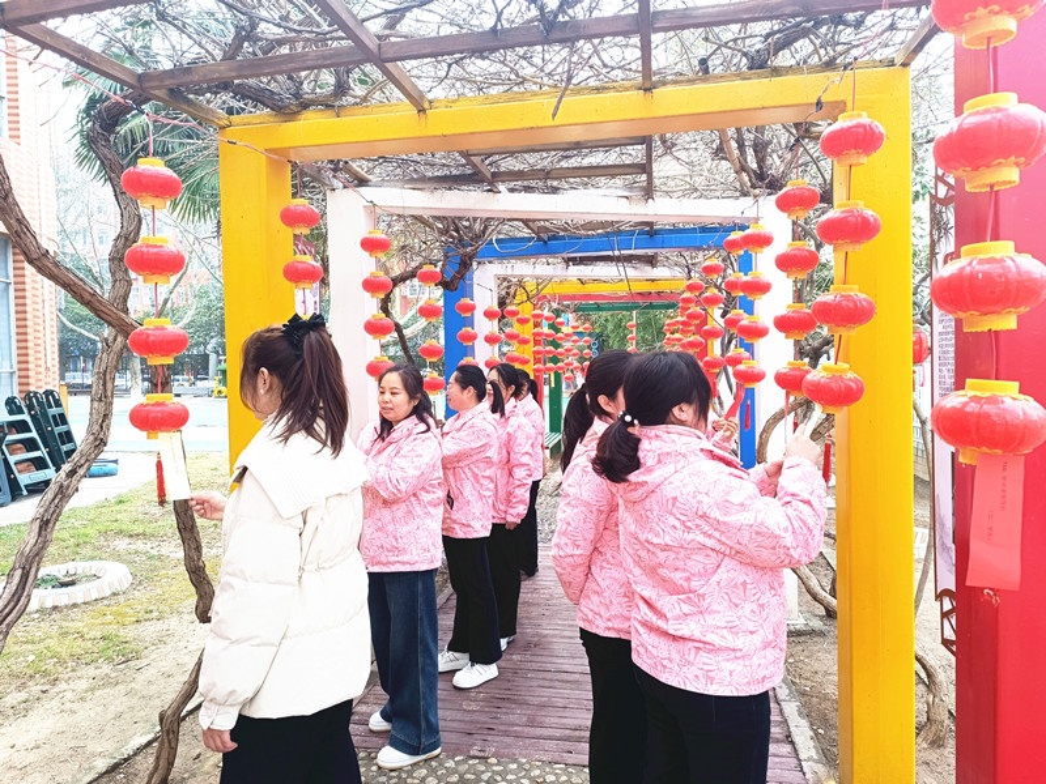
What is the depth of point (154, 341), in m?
2.27
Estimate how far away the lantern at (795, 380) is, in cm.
294.0
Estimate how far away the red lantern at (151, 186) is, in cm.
220.0
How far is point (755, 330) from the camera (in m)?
3.91
